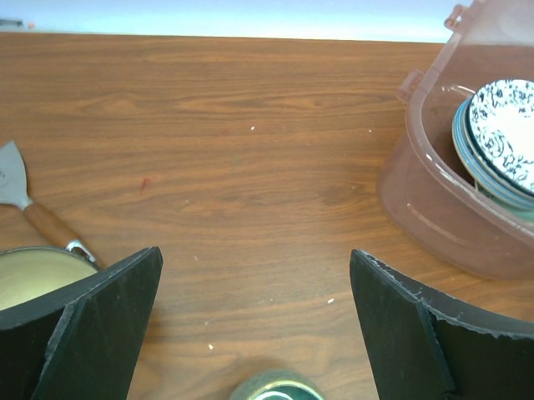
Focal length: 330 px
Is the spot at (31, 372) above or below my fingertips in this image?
below
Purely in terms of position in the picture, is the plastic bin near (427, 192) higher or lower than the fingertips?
higher
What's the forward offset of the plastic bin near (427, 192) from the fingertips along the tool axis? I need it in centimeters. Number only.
17.0
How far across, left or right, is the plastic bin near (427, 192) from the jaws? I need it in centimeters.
right: 18.4
